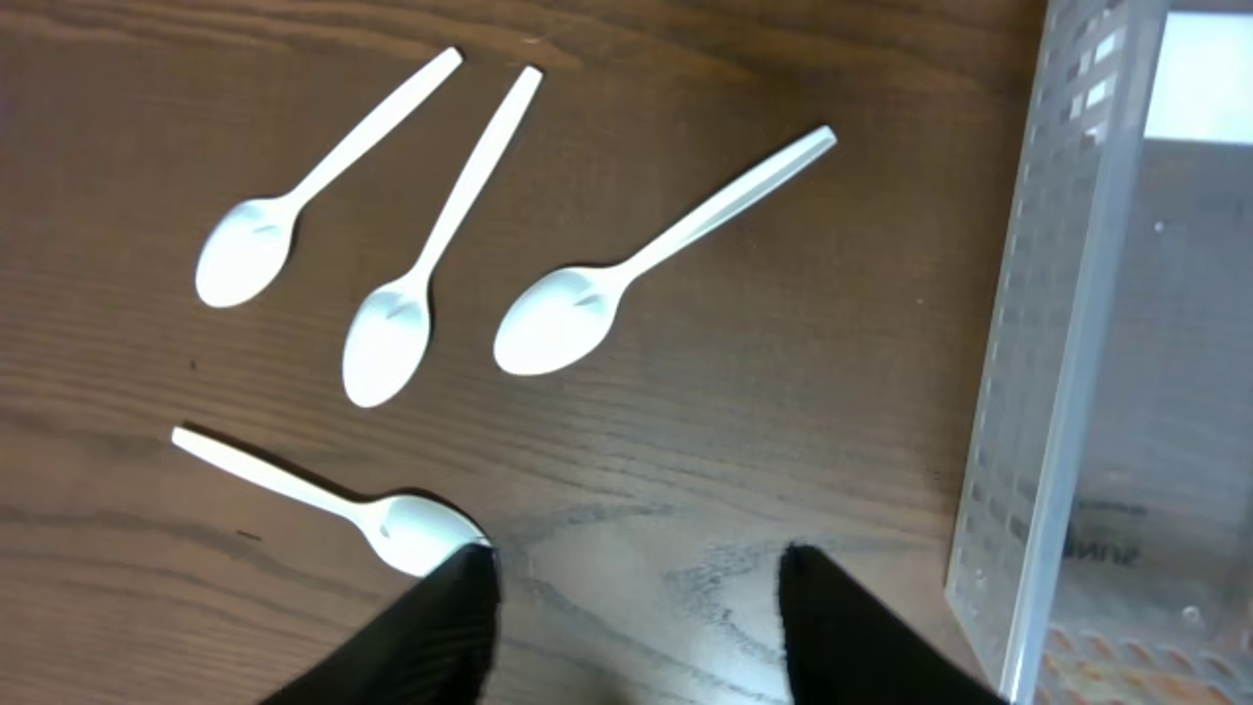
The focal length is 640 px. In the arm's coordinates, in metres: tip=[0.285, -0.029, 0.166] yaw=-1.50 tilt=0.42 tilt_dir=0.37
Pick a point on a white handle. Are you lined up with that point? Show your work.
White handle: pixel (423, 81)
Spot straight below the gripper: (684, 410)
Gap right in the image ≈ -0.116 m
Gap up in the image ≈ 0.142 m
Image right, in the arm's axes = (cos(yaw), sin(yaw)) = (cos(-1.50), sin(-1.50)) = (0.071, -0.997)
Image up, in the arm's axes = (-sin(yaw), cos(yaw)) = (0.997, 0.071)
Move = gap right × image right + gap up × image up = -0.116 × (0.071, -0.997) + 0.142 × (0.997, 0.071) = (0.133, 0.126) m
Goal = tip + move = (0.285, -0.029) + (0.133, 0.126) = (0.418, 0.097) m
Distance to move = √(0.133² + 0.126²) = 0.183 m
Lined up (within 0.02 m)? 0.183 ≥ 0.02, so no
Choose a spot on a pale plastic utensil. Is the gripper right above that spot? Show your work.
Pale plastic utensil: pixel (388, 333)
Spot straight below the gripper: (684, 410)
Gap right in the image ≈ -0.133 m
Gap up in the image ≈ 0.030 m
Image right, in the arm's axes = (cos(yaw), sin(yaw)) = (cos(-1.50), sin(-1.50)) = (0.071, -0.997)
Image up, in the arm's axes = (-sin(yaw), cos(yaw)) = (0.997, 0.071)
Move = gap right × image right + gap up × image up = -0.133 × (0.071, -0.997) + 0.030 × (0.997, 0.071) = (0.020, 0.135) m
Goal = tip + move = (0.285, -0.029) + (0.020, 0.135) = (0.305, 0.106) m
Distance to move = √(0.020² + 0.135²) = 0.136 m
Lined up (within 0.02 m)? 0.136 ≥ 0.02, so no
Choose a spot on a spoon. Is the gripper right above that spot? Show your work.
Spoon: pixel (558, 320)
Spot straight below the gripper: (684, 410)
Gap right in the image ≈ -0.054 m
Gap up in the image ≈ 0.038 m
Image right, in the arm's axes = (cos(yaw), sin(yaw)) = (cos(-1.50), sin(-1.50)) = (0.071, -0.997)
Image up, in the arm's axes = (-sin(yaw), cos(yaw)) = (0.997, 0.071)
Move = gap right × image right + gap up × image up = -0.054 × (0.071, -0.997) + 0.038 × (0.997, 0.071) = (0.034, 0.057) m
Goal = tip + move = (0.285, -0.029) + (0.034, 0.057) = (0.319, 0.028) m
Distance to move = √(0.034² + 0.057²) = 0.066 m
Lined up (within 0.02 m)? 0.066 ≥ 0.02, so no
